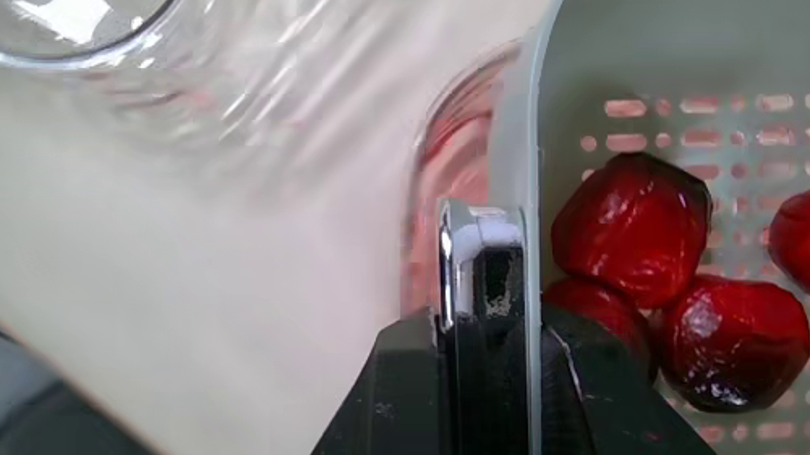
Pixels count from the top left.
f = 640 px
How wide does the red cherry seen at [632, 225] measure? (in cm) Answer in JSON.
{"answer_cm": 2.8}
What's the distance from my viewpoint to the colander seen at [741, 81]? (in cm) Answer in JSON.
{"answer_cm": 13.6}
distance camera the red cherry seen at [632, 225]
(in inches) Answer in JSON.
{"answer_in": 4.9}
